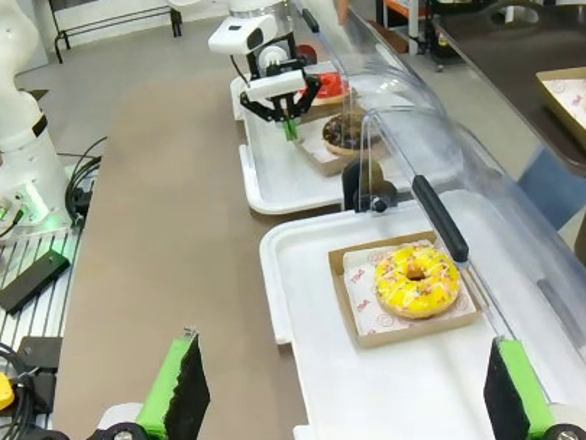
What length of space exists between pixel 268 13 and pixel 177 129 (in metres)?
0.34

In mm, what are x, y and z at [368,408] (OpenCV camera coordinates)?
(69, 179, 471)

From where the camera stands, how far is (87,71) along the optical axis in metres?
3.54

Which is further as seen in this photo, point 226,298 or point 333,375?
point 226,298

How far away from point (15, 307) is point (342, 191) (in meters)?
0.59

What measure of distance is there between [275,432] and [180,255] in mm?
287

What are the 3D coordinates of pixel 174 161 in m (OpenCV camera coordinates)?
(-0.197, -0.096, 0.853)

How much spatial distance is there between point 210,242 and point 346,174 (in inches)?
7.84

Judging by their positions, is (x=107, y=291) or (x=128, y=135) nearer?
(x=107, y=291)

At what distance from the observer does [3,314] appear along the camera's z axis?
2.668 ft

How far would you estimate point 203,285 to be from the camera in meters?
0.63

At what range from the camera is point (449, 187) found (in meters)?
0.69

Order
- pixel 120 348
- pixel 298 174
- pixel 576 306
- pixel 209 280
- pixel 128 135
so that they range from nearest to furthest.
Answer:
pixel 576 306
pixel 120 348
pixel 209 280
pixel 298 174
pixel 128 135

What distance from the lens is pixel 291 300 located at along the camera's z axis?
584 mm

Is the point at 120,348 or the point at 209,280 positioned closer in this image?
the point at 120,348

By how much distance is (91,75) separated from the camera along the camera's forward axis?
11.359 feet

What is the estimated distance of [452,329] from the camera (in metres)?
0.53

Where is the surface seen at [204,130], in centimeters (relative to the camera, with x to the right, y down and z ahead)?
(-15.9, -15.8, 92.0)

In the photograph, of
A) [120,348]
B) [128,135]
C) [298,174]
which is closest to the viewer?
[120,348]

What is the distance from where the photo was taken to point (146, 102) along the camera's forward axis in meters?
1.05

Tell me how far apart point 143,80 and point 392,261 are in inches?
119.26

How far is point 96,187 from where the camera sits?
2.698 ft

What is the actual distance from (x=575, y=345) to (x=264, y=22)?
54.1cm
